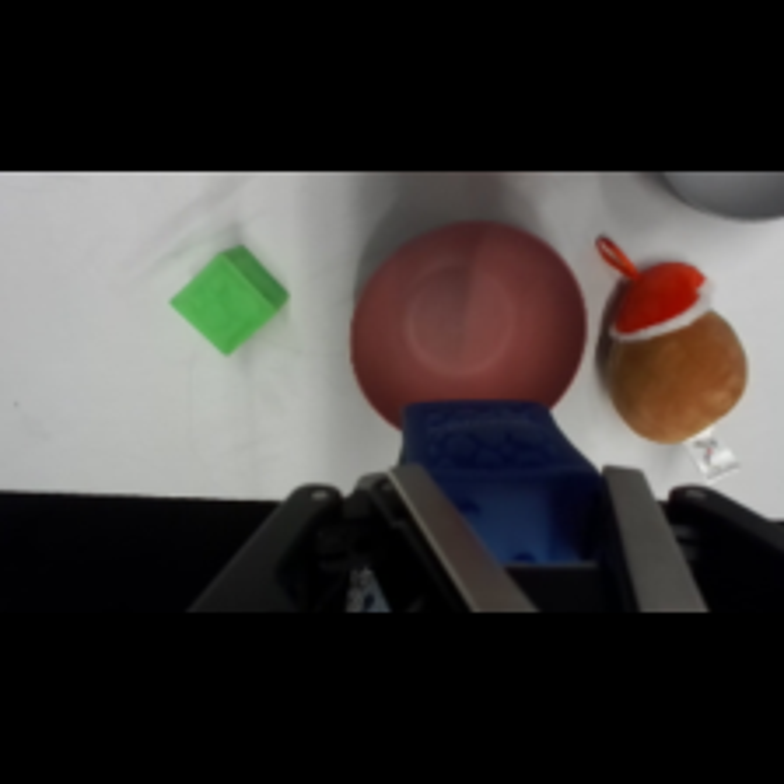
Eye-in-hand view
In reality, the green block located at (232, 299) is 6.4 cm wide.
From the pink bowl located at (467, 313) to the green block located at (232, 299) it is 18.8 cm.
